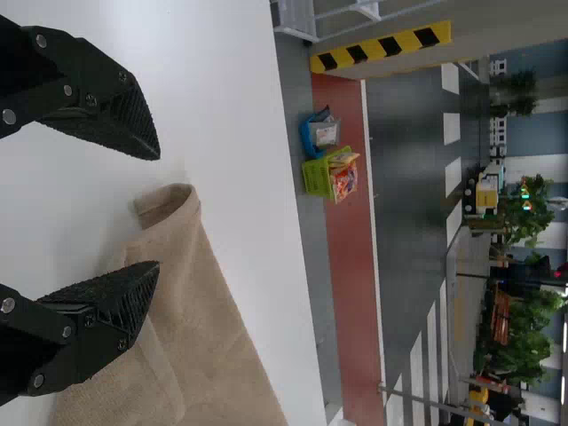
Determine whether the spot at pixel (292, 408) is positioned farther from the camera than the spot at pixel (107, 153).
yep
please estimate depth for the spot at pixel (535, 106)
(Unit: m)
11.46 m
What is the distance between the camera and the spot at pixel (393, 23) (m)?
1.82 m
Say which is more distant from the camera: the spot at pixel (170, 182) or the spot at pixel (538, 114).
the spot at pixel (538, 114)
Is the spot at pixel (422, 229) less than 3 m away from where the picture was taken?
nope
